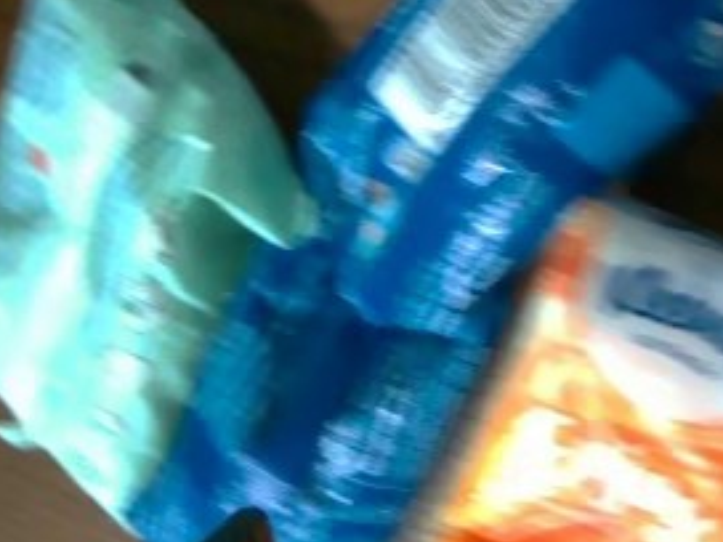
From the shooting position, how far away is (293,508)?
0.164m

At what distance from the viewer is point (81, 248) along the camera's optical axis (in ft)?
0.573

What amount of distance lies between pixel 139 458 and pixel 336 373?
0.053m

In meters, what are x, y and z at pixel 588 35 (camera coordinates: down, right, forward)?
(-0.035, 0.034, 0.125)

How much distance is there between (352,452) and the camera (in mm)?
160

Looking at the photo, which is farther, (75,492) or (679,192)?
(75,492)

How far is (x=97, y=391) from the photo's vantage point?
18.5 centimetres

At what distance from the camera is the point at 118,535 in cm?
23.4

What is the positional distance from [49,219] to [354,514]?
83 millimetres

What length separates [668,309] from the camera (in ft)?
0.406

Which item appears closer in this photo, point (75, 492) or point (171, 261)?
point (171, 261)

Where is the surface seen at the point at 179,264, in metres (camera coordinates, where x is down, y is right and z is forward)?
(-0.001, -0.032, 0.165)

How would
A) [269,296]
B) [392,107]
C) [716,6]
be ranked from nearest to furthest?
[716,6]
[392,107]
[269,296]

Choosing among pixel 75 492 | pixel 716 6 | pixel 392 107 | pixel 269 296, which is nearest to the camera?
pixel 716 6

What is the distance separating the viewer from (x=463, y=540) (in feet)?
0.481

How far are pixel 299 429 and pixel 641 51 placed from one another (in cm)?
9.0

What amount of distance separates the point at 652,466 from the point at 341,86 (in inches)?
3.30

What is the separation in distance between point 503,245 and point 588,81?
0.098 feet

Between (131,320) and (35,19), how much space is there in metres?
0.061

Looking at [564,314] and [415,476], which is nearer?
[564,314]

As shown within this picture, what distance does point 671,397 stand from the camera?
12.3cm

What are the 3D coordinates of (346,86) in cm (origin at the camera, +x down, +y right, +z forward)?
(-3.3, -0.2, 15.5)

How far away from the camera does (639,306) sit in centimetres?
12.5
